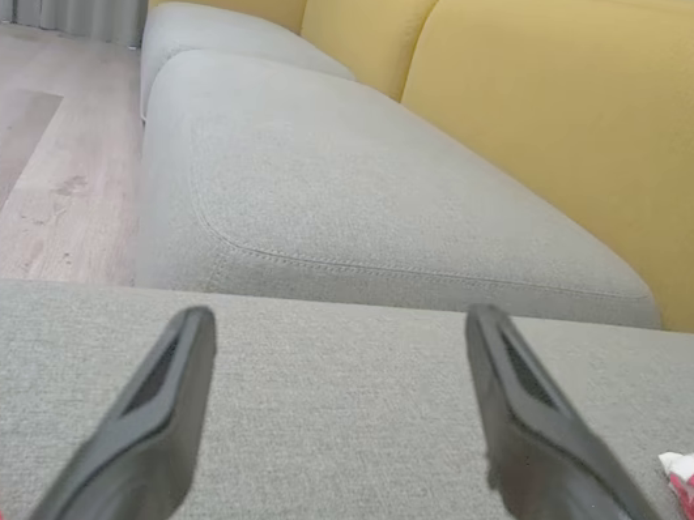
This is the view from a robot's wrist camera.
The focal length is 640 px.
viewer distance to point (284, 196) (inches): 25.5
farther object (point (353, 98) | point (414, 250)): point (353, 98)
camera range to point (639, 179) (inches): 33.8
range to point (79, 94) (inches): 84.7
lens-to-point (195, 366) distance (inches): 3.6
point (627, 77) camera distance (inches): 35.9
